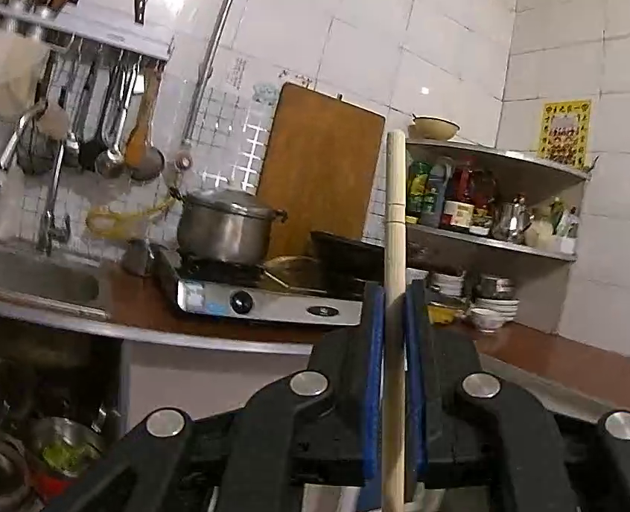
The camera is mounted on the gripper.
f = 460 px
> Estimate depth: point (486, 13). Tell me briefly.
Roughly 6.0 ft.
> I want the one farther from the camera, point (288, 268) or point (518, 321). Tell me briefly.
Farther: point (518, 321)
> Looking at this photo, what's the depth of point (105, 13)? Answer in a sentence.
I'd say 3.9 ft.
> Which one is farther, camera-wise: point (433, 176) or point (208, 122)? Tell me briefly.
Point (433, 176).
